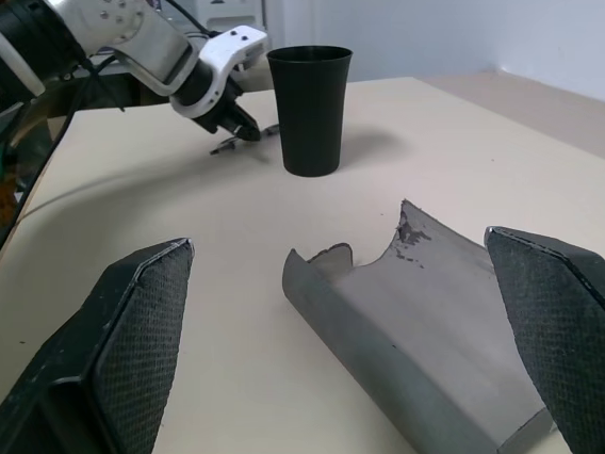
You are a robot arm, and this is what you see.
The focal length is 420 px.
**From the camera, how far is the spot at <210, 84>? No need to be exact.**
about 41 centimeters

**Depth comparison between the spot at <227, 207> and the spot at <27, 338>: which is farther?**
the spot at <227, 207>

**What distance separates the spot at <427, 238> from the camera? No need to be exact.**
about 30 centimeters

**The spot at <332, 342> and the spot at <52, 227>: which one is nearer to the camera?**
the spot at <332, 342>

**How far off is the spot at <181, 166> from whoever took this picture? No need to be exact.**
about 46 centimeters

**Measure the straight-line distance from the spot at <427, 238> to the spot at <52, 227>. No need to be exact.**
about 32 centimeters

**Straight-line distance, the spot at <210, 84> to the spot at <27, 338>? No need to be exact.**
about 27 centimeters

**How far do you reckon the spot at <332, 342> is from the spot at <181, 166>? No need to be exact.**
about 30 centimeters

